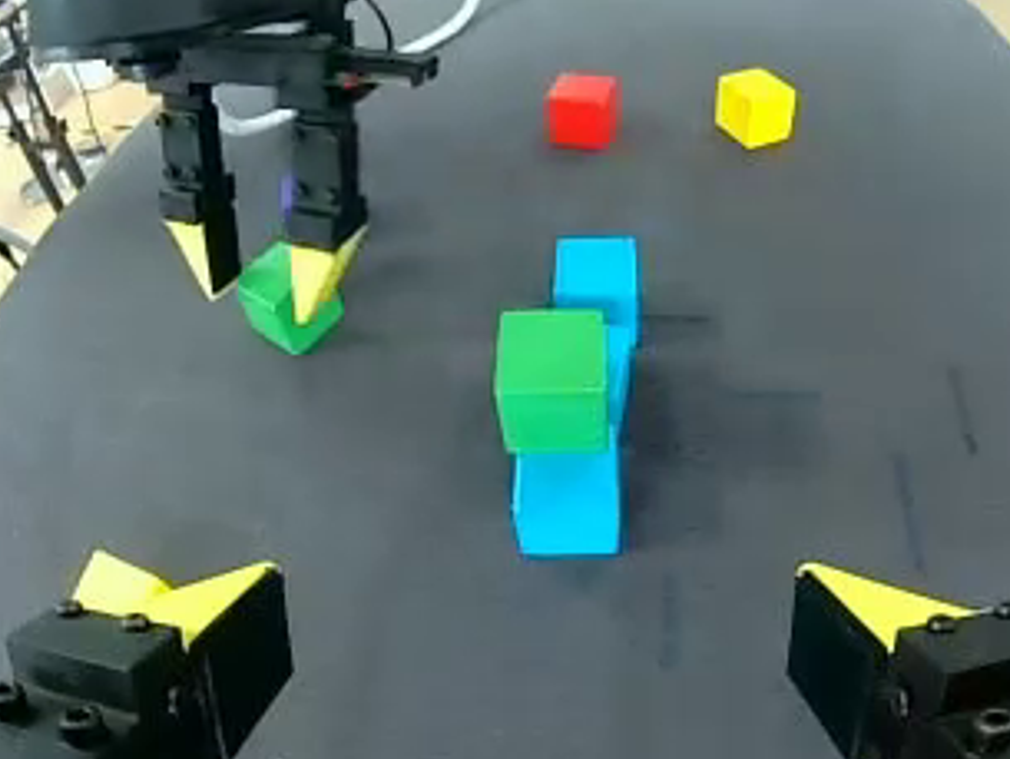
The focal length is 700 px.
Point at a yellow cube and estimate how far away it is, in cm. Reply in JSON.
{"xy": [753, 107], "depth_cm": 34.1}
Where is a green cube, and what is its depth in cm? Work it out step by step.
Position in the image: (554, 352)
Opposite edges: (551, 309), (551, 452)
Span in the image = 452 − 309 = 143 px
Real span ≈ 4.0 cm
Distance = focal length × real span ÷ span in the image = 700 × 4.0 ÷ 143 = 19.6 cm
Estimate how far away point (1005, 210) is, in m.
0.317
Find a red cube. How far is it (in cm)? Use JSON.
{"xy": [584, 97], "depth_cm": 34.4}
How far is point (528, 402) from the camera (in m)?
0.183
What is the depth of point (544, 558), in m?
0.210
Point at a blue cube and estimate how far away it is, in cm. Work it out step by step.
Position in the image: (597, 270)
Opposite edges: (554, 285), (637, 285)
Span in the image = 637 − 554 = 83 px
Real span ≈ 3.0 cm
Distance = focal length × real span ÷ span in the image = 700 × 3.0 ÷ 83 = 25.3 cm
